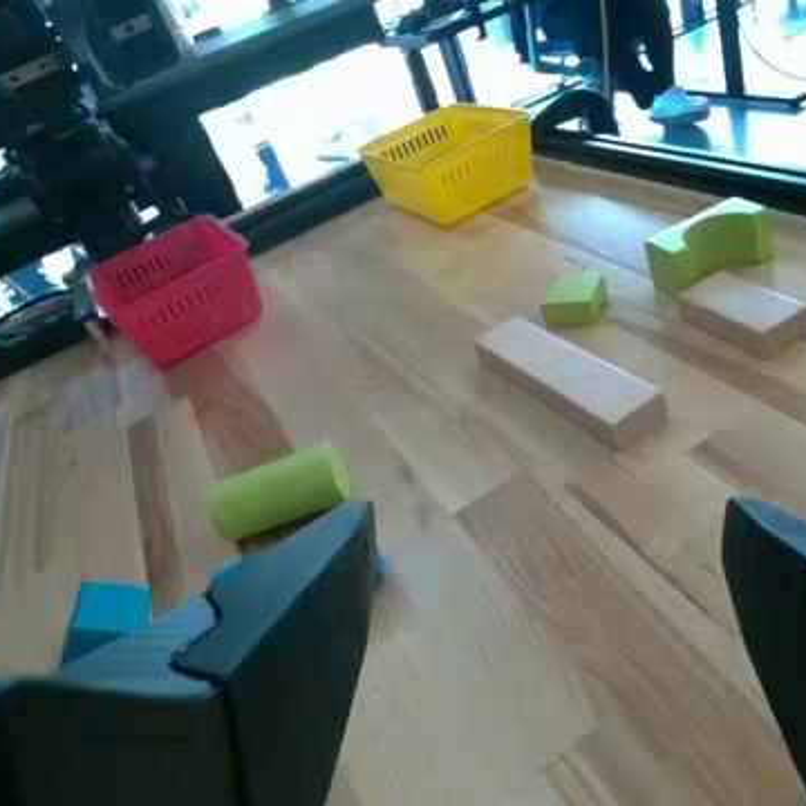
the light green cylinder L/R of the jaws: left
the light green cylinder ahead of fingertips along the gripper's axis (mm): 201
